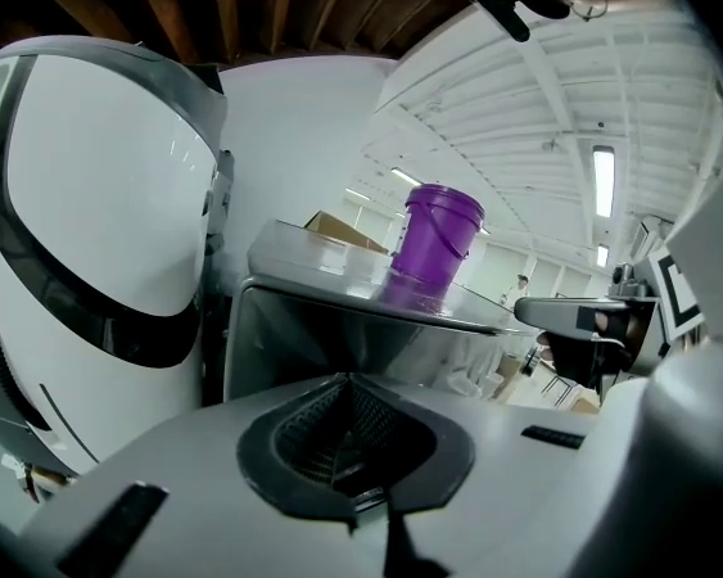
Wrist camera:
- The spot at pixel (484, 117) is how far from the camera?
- approximately 4.9 feet
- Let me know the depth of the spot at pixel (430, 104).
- approximately 5.4 feet
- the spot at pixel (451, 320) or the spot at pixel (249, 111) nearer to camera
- the spot at pixel (451, 320)
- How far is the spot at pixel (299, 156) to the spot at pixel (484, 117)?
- approximately 6.7 feet
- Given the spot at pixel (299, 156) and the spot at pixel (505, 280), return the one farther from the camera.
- the spot at pixel (505, 280)
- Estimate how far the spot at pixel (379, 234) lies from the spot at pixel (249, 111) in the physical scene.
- approximately 20.9 feet
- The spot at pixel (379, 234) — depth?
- approximately 23.1 feet
